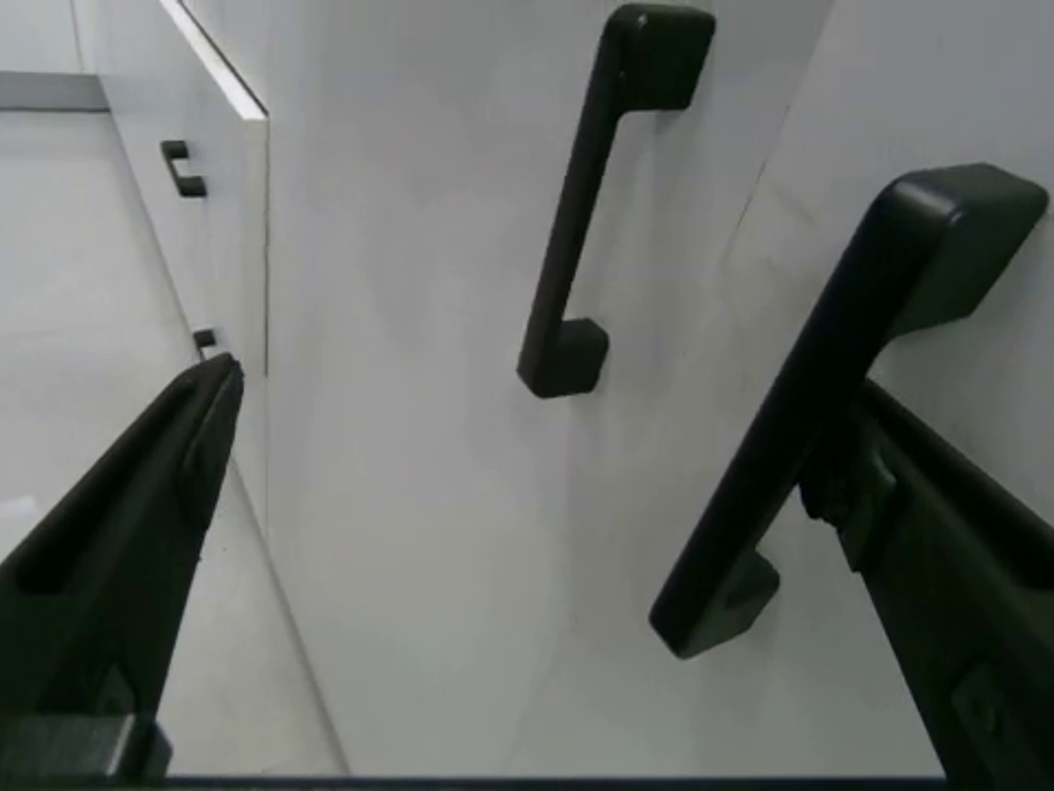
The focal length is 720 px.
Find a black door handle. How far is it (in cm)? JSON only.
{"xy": [951, 216], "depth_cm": 8.9}
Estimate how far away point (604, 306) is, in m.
0.186
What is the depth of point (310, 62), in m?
0.372
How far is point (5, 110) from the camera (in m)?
1.610
